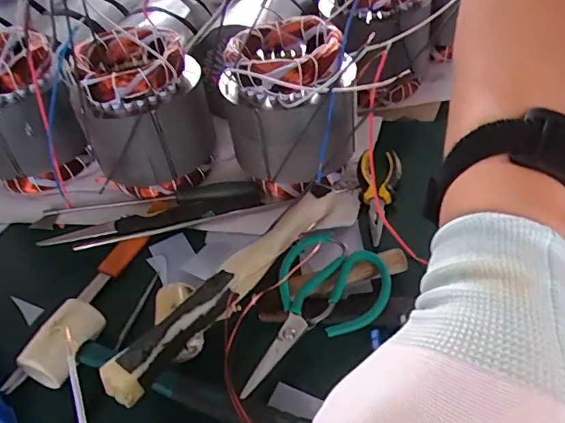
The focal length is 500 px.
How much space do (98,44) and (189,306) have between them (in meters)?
0.337

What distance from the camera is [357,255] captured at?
0.500 meters

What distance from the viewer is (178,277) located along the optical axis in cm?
54.3

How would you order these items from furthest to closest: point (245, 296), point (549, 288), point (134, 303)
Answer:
point (134, 303), point (245, 296), point (549, 288)

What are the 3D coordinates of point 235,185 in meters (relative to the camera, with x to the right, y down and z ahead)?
(-0.059, -0.033, 0.627)

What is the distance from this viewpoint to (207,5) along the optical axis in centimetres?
83.9

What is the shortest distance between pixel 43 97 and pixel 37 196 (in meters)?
0.142

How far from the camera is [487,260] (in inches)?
7.12

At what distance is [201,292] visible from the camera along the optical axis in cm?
45.3

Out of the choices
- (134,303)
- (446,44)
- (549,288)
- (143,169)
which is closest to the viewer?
(549,288)

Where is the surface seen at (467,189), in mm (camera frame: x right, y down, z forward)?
(77, -9, 205)

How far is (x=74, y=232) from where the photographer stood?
0.601m

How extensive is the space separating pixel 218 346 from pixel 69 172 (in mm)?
370

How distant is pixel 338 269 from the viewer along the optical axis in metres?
0.496

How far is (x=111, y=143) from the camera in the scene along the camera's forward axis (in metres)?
0.561

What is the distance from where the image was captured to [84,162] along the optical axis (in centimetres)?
70.1

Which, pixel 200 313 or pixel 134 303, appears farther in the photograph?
pixel 134 303

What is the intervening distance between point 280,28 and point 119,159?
0.239 m

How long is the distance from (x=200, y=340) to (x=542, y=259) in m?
0.343

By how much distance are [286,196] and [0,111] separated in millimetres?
353

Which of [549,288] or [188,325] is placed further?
[188,325]

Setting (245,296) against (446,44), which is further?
(446,44)

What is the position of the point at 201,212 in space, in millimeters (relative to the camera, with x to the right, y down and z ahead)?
(-98, 1, 599)
